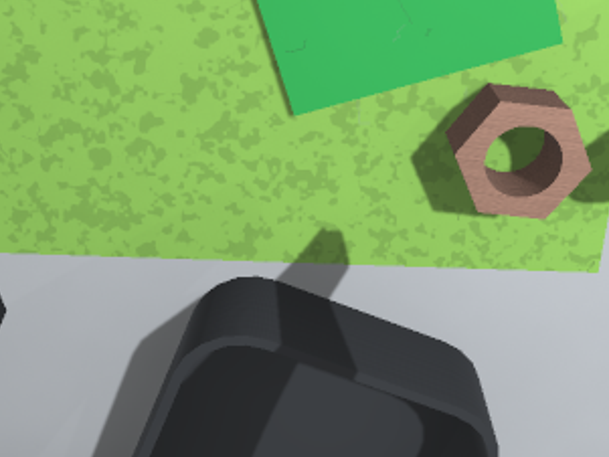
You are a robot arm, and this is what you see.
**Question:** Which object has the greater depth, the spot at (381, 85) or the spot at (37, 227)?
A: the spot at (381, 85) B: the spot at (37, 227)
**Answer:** B

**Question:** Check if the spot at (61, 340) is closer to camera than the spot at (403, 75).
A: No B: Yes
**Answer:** A

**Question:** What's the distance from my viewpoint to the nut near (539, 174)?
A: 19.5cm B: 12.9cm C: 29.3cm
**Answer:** A

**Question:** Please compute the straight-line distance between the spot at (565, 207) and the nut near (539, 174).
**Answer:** 2.0cm

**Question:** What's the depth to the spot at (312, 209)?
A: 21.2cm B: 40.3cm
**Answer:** A

